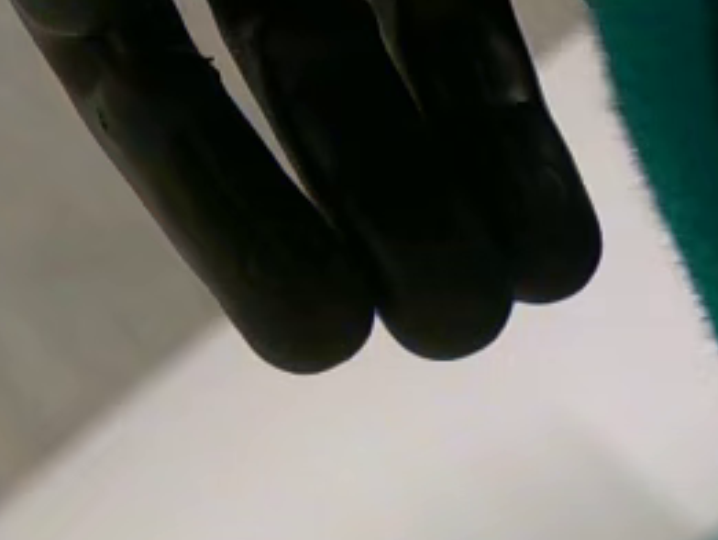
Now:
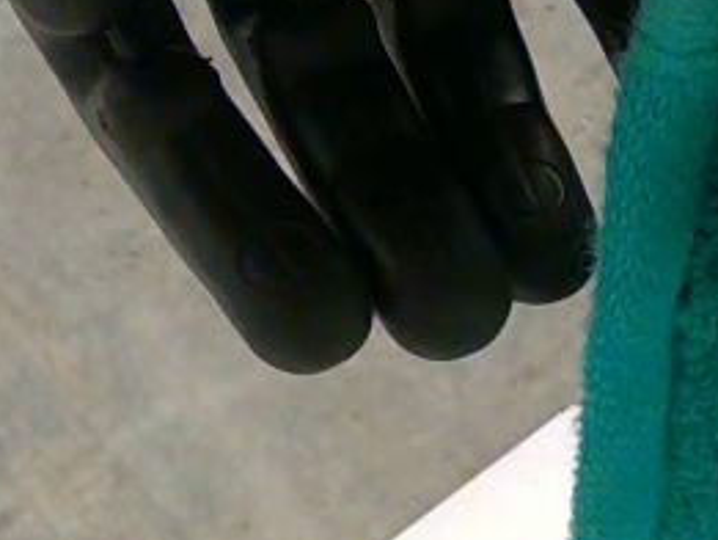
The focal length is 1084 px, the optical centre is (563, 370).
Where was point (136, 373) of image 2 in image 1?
out of view
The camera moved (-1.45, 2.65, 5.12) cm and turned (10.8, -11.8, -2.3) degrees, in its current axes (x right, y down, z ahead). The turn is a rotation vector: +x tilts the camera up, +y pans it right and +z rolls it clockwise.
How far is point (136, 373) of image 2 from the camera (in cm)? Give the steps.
Match in image 1: out of view, so can't triangulate
Depth by eye ≈ 55.9 cm
